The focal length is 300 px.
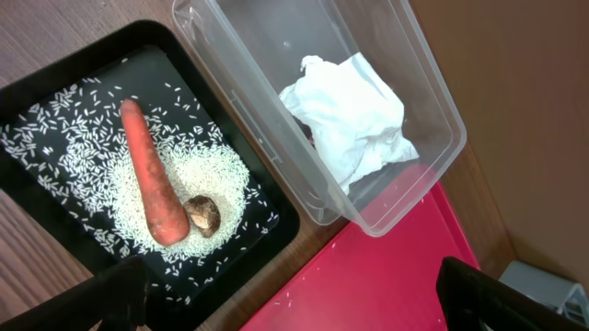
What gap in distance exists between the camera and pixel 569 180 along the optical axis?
1.419 feet

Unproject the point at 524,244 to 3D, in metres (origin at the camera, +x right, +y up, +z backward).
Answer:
(0.444, -0.151, -0.573)

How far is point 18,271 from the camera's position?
0.881 ft

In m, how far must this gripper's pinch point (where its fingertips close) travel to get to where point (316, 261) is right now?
0.321

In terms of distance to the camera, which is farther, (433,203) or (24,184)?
(433,203)

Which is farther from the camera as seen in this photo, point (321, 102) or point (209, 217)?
point (321, 102)

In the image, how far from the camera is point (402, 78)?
37.3cm

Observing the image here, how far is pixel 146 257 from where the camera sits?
31.0 centimetres

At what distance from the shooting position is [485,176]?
21.60 inches

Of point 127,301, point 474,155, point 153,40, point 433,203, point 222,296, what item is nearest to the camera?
point 127,301

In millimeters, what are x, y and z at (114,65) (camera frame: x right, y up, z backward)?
(-177, 99, -290)

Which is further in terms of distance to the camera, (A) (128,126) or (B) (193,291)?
(B) (193,291)

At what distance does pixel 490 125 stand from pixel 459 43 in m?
0.142

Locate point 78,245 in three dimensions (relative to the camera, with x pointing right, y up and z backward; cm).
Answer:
(-20.6, -7.5, -28.1)

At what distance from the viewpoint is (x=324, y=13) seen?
14.96 inches

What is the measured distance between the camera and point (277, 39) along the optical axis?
0.358 metres

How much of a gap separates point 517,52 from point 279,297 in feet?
1.449

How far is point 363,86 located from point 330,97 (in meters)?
0.047

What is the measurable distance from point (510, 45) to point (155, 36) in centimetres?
43.0

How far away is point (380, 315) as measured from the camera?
456 mm

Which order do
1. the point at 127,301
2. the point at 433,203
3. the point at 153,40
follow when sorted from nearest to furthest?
the point at 127,301
the point at 153,40
the point at 433,203

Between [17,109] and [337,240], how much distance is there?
372 mm

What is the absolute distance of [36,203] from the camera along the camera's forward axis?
0.863ft

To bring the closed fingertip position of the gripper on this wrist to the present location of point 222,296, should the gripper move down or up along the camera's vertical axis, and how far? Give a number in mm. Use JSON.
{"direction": "down", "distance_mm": 106}

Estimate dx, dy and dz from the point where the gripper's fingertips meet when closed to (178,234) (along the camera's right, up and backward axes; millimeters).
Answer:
(-112, -32, -193)

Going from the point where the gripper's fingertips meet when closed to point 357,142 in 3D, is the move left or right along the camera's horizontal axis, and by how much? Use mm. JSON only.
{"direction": "right", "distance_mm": 75}

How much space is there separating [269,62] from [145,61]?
5.25 inches
